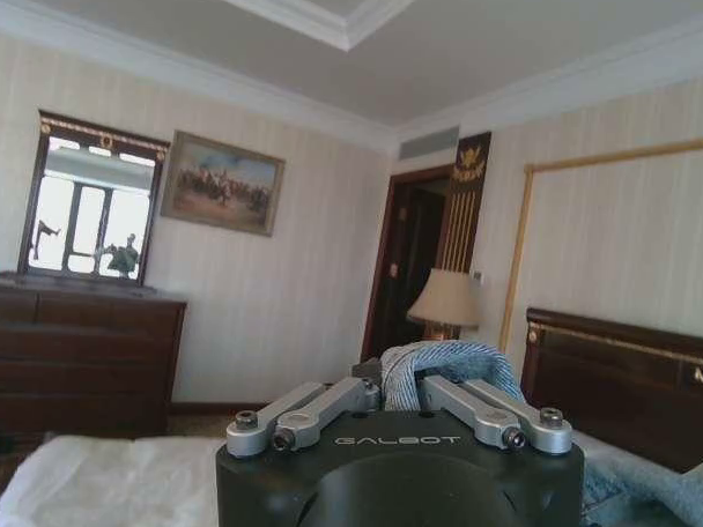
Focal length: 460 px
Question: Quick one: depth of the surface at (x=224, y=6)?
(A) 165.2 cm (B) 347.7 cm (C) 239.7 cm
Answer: C

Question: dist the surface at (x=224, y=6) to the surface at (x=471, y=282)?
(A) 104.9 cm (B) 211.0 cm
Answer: B

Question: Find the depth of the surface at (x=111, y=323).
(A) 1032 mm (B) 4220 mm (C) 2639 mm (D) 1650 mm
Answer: C

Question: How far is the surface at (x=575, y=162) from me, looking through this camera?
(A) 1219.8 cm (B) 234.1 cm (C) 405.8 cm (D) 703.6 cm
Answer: B

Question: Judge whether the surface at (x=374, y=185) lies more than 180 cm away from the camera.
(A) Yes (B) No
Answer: A

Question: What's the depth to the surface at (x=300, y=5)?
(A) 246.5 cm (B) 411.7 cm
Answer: A

